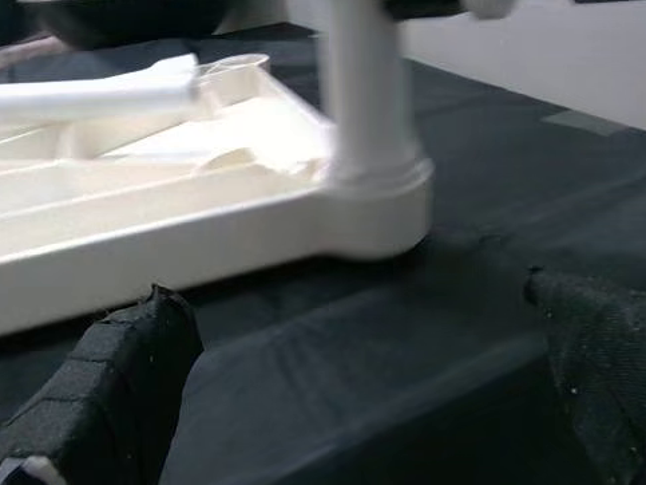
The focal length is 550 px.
[INFO] the point at (397, 371) range from camera: 21 centimetres
[INFO] further back: the point at (104, 429) or the point at (593, 197): the point at (593, 197)
[INFO] estimated depth of the point at (353, 457): 18 centimetres
[INFO] lens-to-point at (229, 446) distance: 18 centimetres
[INFO] the point at (327, 181) depth (from camera): 26 centimetres
[INFO] the point at (115, 235) camera range: 22 centimetres
